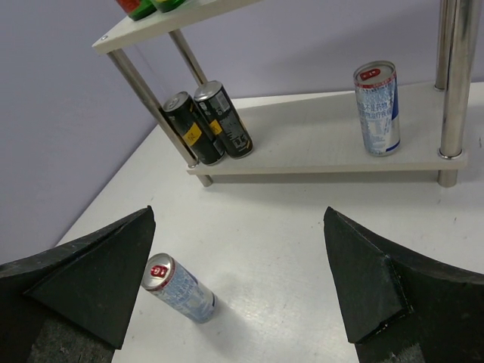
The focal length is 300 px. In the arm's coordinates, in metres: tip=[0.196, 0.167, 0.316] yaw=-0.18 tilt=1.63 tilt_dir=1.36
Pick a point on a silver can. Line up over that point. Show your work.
Silver can: at (167, 279)
Where the gripper would land: (347, 360)
Error right in the image ≈ -0.187 m
Error up in the image ≈ 0.079 m
Image right, in the arm's axes = (cos(yaw), sin(yaw)) = (cos(-0.18), sin(-0.18)) = (0.984, -0.179)
Image up, in the arm's axes = (-sin(yaw), cos(yaw)) = (0.179, 0.984)
Move = error right · image right + error up · image up = -0.187 · (0.984, -0.179) + 0.079 · (0.179, 0.984) = (-0.170, 0.111) m
Goal = tip + move = (0.196, 0.167) + (-0.170, 0.111) = (0.026, 0.278) m
Distance to move = √((-0.170)² + 0.111²) = 0.203 m
Lined up before the move (within 0.02 m)? 0.203 ≥ 0.02, so no
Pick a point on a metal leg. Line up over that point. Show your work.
Metal leg: at (457, 33)
Where the gripper would land: (347, 360)
Error right in the image ≈ 0.200 m
Error up in the image ≈ 0.224 m
Image right, in the arm's axes = (cos(yaw), sin(yaw)) = (cos(-0.18), sin(-0.18)) = (0.984, -0.179)
Image up, in the arm's axes = (-sin(yaw), cos(yaw)) = (0.179, 0.984)
Move = error right · image right + error up · image up = 0.200 · (0.984, -0.179) + 0.224 · (0.179, 0.984) = (0.237, 0.185) m
Goal = tip + move = (0.196, 0.167) + (0.237, 0.185) = (0.433, 0.352) m
Distance to move = √(0.237² + 0.185²) = 0.301 m
Lined up before the move (within 0.02 m)? 0.301 ≥ 0.02, so no
